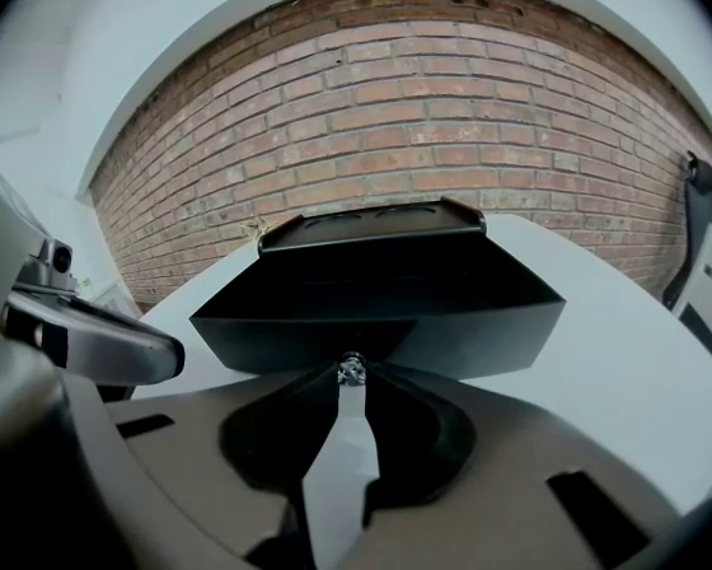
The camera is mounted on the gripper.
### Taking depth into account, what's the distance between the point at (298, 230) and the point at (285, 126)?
394 millimetres

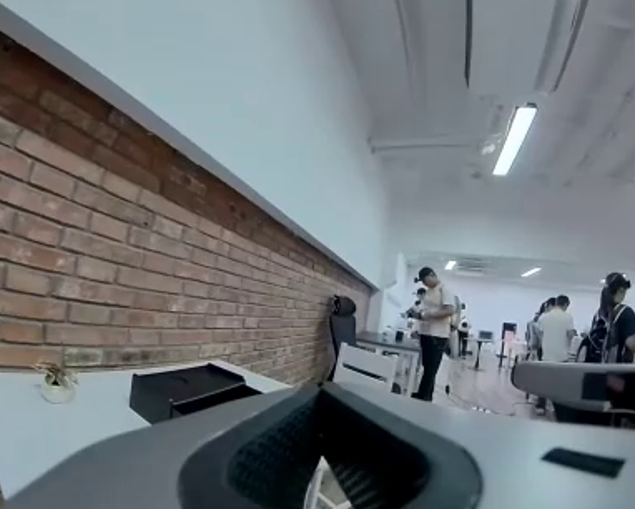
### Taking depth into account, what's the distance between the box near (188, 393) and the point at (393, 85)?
2690 millimetres

